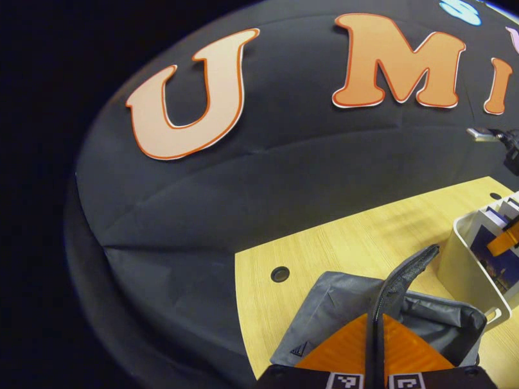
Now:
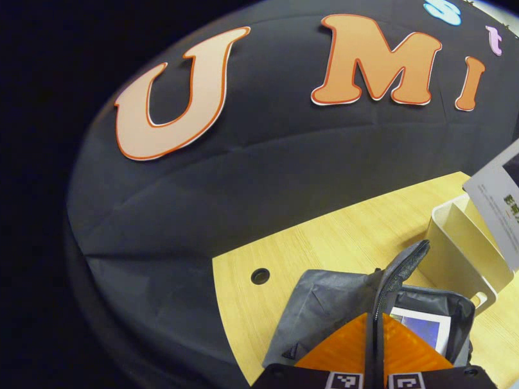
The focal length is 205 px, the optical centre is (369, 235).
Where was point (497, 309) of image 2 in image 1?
[512, 324]
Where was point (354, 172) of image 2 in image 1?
[379, 176]
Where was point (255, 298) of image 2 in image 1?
[273, 295]
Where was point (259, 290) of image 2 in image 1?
[277, 287]
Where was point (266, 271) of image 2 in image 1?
[286, 270]
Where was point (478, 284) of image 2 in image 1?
[494, 299]
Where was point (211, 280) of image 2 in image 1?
[232, 274]
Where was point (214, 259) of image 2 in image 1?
[237, 254]
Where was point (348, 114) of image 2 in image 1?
[372, 117]
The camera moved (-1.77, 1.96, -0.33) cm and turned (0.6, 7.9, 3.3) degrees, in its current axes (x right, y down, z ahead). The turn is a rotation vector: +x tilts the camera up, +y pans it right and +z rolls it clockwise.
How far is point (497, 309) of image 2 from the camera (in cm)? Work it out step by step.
Match in image 1: (512, 324)
Lens distortion: too large to triangulate
Depth by eye ≈ 42.1 cm
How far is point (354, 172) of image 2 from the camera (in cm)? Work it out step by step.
Match in image 1: (379, 176)
Lens distortion: too large to triangulate
Depth by eye ≈ 59.7 cm
